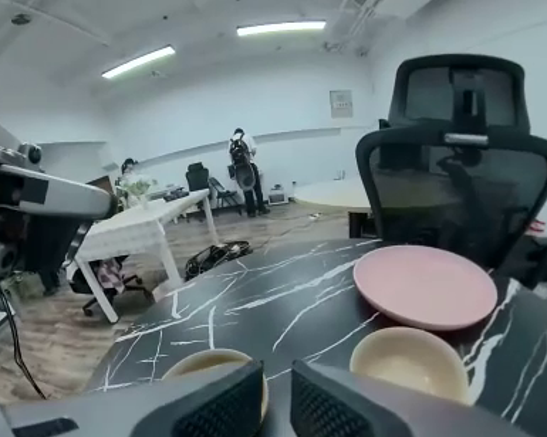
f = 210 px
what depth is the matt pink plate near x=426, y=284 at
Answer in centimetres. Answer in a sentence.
Its depth is about 33 cm.
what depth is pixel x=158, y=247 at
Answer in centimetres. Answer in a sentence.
Its depth is about 118 cm.
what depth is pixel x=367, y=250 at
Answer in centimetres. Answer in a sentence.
Its depth is about 50 cm.
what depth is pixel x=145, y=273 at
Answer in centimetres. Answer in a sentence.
Its depth is about 227 cm.
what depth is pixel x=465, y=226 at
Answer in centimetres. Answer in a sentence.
Its depth is about 46 cm.
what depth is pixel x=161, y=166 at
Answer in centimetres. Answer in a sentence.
Its depth is about 455 cm.
